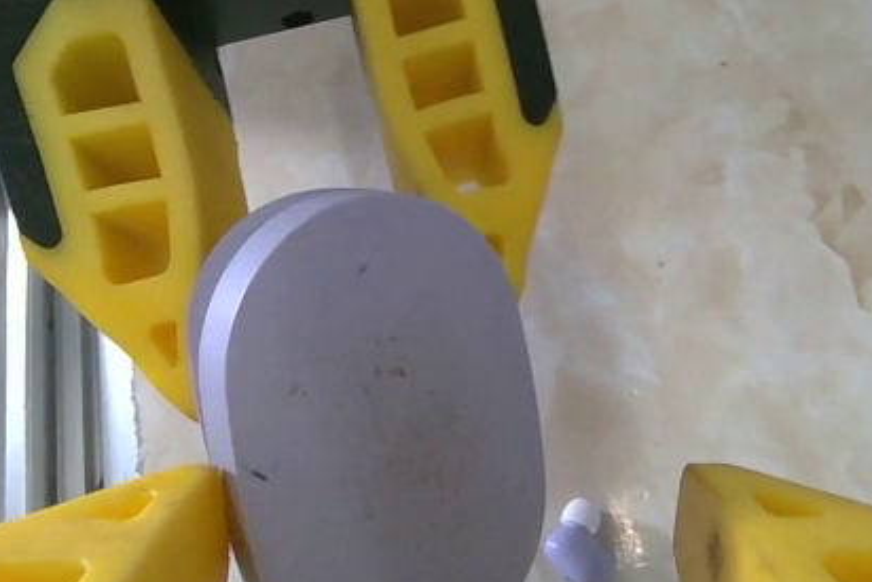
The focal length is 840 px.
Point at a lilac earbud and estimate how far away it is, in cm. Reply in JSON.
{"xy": [574, 553], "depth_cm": 25.6}
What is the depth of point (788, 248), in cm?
29.2
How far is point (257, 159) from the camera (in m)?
0.35
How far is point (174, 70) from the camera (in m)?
0.12
